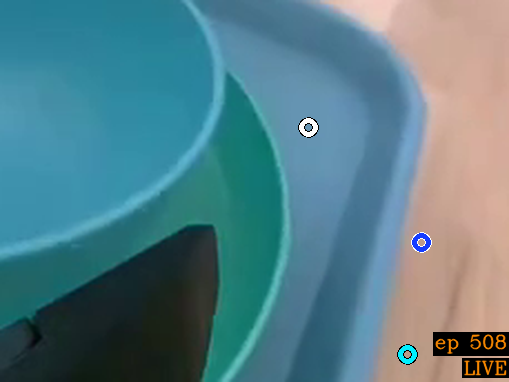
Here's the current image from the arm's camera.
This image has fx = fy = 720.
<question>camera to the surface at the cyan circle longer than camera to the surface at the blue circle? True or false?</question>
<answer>false</answer>
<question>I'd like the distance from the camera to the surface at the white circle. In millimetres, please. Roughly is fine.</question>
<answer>324 mm</answer>
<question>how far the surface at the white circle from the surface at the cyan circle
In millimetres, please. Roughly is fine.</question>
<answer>115 mm</answer>
